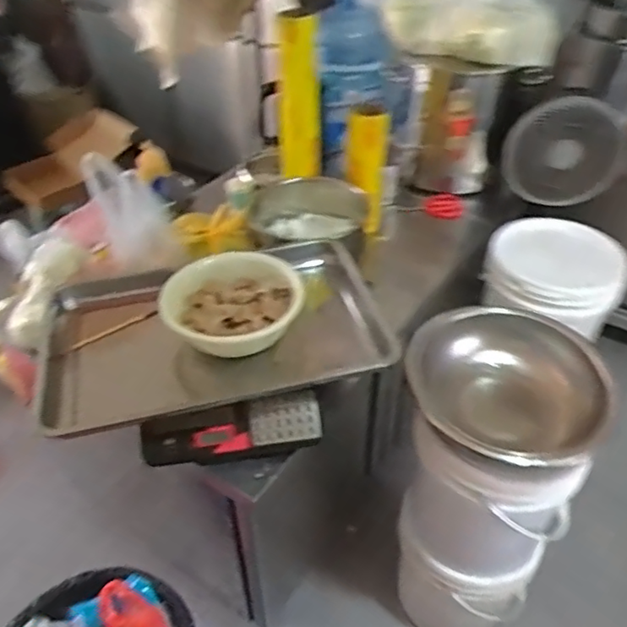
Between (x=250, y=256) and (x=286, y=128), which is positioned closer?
(x=250, y=256)

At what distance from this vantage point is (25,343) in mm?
1194

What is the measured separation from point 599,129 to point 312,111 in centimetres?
72.7

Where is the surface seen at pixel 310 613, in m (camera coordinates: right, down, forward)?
(-0.008, 0.758, 1.467)

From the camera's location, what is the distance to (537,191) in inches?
65.64

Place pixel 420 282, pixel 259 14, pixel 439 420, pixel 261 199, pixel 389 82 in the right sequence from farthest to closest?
1. pixel 259 14
2. pixel 420 282
3. pixel 389 82
4. pixel 261 199
5. pixel 439 420

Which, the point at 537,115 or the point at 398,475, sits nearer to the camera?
the point at 537,115

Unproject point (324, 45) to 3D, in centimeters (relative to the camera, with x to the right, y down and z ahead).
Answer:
(3.8, -90.0, 195.5)

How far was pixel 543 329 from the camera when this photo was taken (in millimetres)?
1127

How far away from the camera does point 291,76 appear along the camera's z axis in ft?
4.312

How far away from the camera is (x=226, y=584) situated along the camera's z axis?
1.504 m

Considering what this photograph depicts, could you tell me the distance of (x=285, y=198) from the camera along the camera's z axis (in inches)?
56.43

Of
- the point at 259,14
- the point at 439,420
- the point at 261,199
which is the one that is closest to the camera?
the point at 439,420

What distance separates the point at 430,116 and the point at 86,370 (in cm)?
114.3

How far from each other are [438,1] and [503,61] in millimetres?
245

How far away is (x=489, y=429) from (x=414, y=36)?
3.491ft

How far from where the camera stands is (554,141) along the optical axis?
1.521 metres

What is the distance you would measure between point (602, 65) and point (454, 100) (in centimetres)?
77.9

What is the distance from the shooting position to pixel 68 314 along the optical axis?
3.636ft

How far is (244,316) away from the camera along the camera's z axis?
1032 millimetres

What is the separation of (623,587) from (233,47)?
2.643 metres

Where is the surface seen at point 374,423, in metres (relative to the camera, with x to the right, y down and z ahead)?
(0.165, 0.297, 1.567)

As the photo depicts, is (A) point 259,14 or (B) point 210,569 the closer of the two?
(B) point 210,569
